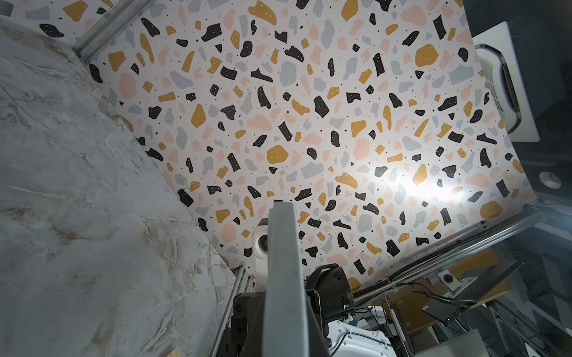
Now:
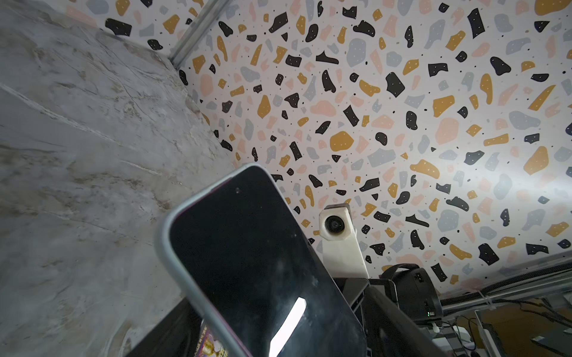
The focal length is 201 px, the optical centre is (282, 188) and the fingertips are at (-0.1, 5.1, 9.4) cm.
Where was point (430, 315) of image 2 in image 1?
[346, 307]
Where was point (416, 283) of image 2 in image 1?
[335, 281]
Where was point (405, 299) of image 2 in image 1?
[328, 295]
